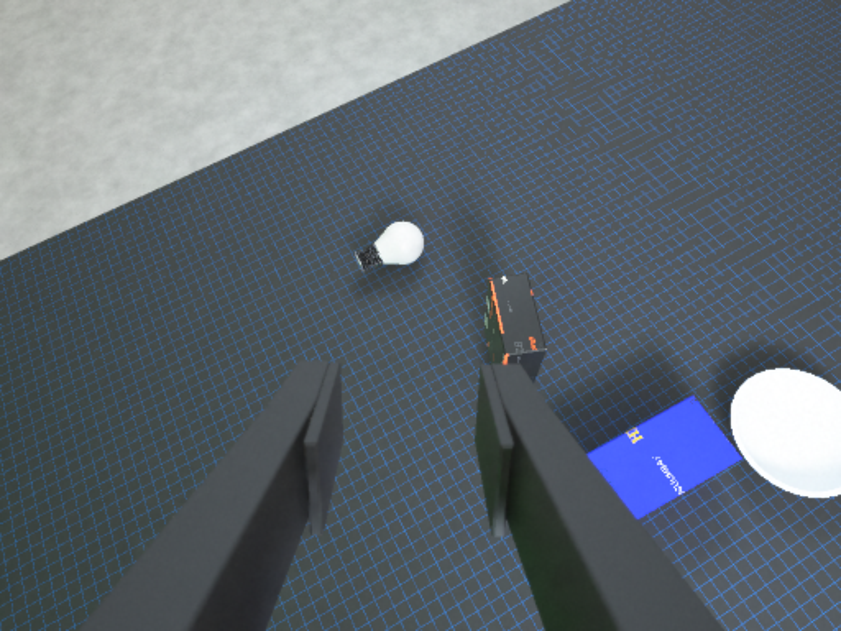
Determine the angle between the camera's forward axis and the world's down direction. 25 deg
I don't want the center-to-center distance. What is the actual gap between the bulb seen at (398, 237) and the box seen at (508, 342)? 7.3 cm
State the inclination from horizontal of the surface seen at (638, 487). 0 deg
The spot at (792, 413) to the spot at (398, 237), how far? 28.4 cm
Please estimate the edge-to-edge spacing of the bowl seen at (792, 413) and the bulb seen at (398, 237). 22.9 cm
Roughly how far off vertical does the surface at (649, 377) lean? 90 deg
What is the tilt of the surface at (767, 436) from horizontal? 0 deg
